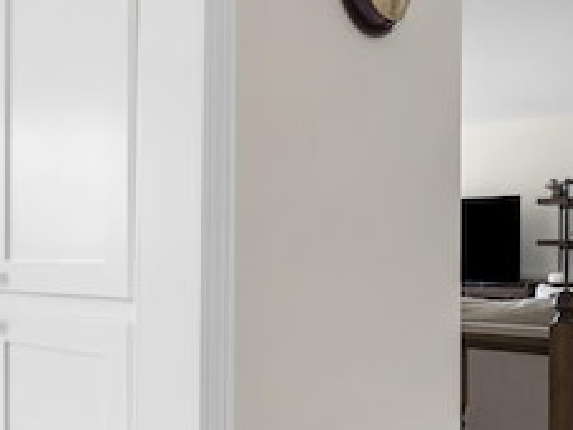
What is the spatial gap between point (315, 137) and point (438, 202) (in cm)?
45

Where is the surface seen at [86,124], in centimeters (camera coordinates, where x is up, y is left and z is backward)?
(15, 33, -124)

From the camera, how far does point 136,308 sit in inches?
44.5

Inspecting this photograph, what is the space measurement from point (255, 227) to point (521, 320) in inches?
96.1

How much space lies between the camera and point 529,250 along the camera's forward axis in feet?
24.4

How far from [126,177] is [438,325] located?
2.54ft

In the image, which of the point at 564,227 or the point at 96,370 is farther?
the point at 564,227

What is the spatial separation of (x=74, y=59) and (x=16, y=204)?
0.99ft

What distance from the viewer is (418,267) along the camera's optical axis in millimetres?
1547

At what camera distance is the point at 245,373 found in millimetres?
1097

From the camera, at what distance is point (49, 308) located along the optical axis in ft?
4.25

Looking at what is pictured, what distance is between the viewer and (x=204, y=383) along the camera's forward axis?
1.04 metres

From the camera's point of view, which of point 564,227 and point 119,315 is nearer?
point 119,315

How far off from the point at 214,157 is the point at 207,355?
277 millimetres

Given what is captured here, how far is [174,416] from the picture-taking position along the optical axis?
106cm

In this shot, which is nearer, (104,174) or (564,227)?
(104,174)

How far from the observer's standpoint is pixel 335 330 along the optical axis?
1.30 m

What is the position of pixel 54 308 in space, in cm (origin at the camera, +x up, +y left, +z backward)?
(-16, 41, -128)

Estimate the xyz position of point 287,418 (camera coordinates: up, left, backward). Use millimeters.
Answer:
(-323, 1, -1180)

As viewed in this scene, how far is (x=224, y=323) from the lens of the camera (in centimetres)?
106

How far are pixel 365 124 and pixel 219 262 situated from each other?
0.47m
